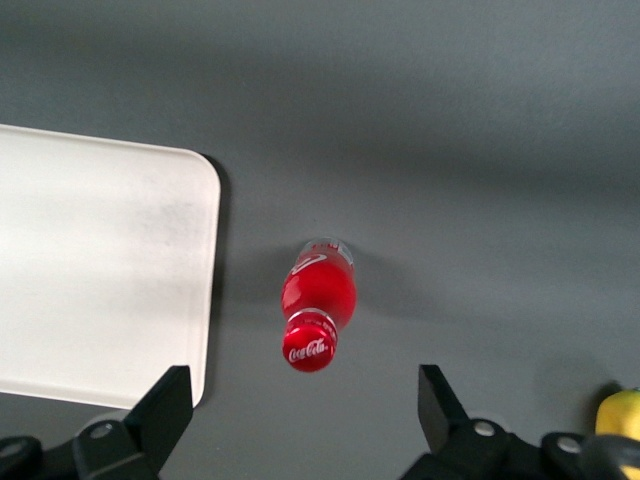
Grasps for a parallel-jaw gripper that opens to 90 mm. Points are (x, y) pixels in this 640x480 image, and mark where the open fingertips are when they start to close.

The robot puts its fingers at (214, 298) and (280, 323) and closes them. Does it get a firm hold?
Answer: No

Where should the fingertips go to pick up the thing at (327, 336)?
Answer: [[268, 318], [354, 330]]

